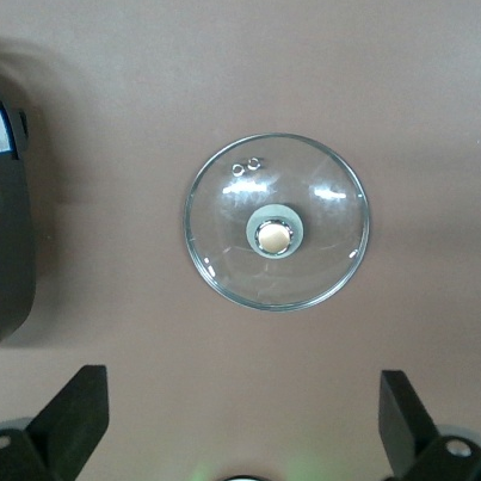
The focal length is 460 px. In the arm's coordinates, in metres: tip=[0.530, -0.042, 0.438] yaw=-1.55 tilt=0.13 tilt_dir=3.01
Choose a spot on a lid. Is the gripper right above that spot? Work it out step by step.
Lid: at (276, 209)
Spot straight below the gripper: (271, 195)
Offset right in the picture ≈ 0.006 m
Offset up in the picture ≈ -0.013 m
Picture right, in the arm's axes = (cos(yaw), sin(yaw)) = (cos(-1.55), sin(-1.55)) = (0.021, -1.000)
Picture up, in the arm's axes = (-sin(yaw), cos(yaw)) = (1.000, 0.021)
Move = offset right · picture right + offset up · picture up = 0.006 · (0.021, -1.000) + (-0.013) · (1.000, 0.021) = (-0.013, -0.006) m
Goal = tip + move = (0.530, -0.042) + (-0.013, -0.006) = (0.517, -0.048) m
Distance to move = √((-0.013)² + (-0.006)²) = 0.014 m
Lined up (within 0.02 m)? 0.014 < 0.02, so yes
